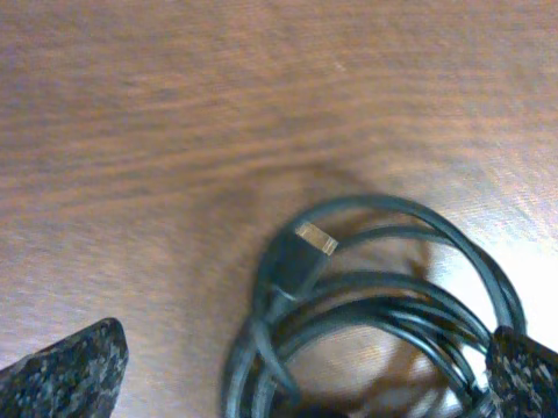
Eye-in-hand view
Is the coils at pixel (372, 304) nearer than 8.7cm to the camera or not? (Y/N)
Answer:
N
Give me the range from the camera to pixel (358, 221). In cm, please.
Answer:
16.7
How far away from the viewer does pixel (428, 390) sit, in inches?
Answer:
7.0
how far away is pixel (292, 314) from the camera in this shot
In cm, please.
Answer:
16.7
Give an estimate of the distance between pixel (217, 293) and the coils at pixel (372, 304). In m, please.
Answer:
0.068
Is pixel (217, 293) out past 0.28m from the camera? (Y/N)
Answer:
N
